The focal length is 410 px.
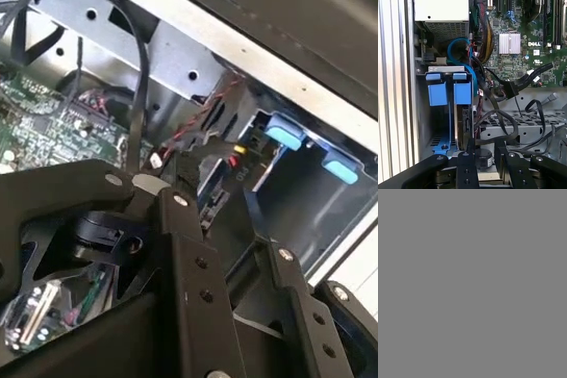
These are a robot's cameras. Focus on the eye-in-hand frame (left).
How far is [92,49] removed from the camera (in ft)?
1.02

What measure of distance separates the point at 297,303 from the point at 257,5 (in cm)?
10.8

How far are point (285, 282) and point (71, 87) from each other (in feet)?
0.86

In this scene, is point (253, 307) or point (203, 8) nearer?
point (253, 307)

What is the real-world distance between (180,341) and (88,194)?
1.84 inches

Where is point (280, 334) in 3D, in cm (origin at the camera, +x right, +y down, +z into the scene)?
(2.1, 3.3, 9.1)

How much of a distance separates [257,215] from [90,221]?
0.194 feet

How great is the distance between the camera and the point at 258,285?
0.11m

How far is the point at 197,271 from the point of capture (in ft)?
0.28

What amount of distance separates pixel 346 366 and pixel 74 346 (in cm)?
5.3

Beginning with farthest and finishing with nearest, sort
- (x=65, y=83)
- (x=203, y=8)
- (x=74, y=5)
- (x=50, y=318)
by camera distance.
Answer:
1. (x=50, y=318)
2. (x=65, y=83)
3. (x=74, y=5)
4. (x=203, y=8)

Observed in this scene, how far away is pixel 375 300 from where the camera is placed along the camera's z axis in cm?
41.6

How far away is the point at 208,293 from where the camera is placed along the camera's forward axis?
3.24 inches

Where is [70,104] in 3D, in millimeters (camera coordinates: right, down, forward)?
(-90, -63, 315)

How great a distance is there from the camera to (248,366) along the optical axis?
0.08m

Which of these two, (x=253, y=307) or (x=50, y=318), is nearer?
(x=253, y=307)

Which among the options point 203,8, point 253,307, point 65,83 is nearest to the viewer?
point 253,307

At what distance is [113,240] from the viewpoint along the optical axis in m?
0.11

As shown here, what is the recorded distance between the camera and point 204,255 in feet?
0.31

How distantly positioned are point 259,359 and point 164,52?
0.597ft

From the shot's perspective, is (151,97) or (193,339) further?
(151,97)

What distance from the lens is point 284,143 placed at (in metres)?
0.18

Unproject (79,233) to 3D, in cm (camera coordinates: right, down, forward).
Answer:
(-2.7, 1.1, 10.1)
